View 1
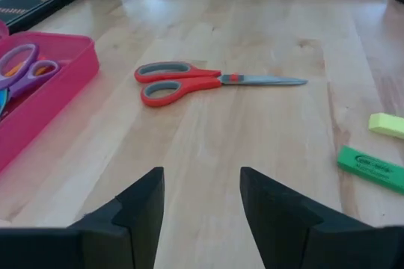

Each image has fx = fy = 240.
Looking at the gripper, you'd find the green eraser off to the right in this shot.
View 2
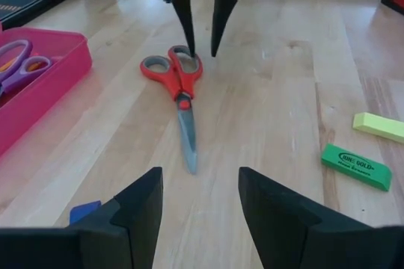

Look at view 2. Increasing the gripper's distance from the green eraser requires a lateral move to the left.
